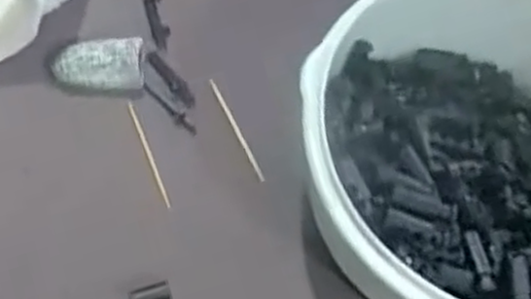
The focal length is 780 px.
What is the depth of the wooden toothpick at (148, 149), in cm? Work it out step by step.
Edge pixels: (129, 103), (169, 208)
Real span ≈ 5.6 cm
Span in pixels = sqrt((169 - 129)^2 + (208 - 103)^2) = 112 px
Depth = focal length * real span / span in pixels = 780 * 5.6 / 112 = 39.0 cm
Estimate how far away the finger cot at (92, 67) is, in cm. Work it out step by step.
Edge pixels: (50, 64), (142, 64)
Real span ≈ 4.7 cm
Span in pixels = 142 - 50 = 92 px
Depth = focal length * real span / span in pixels = 780 * 4.7 / 92 = 39.8 cm
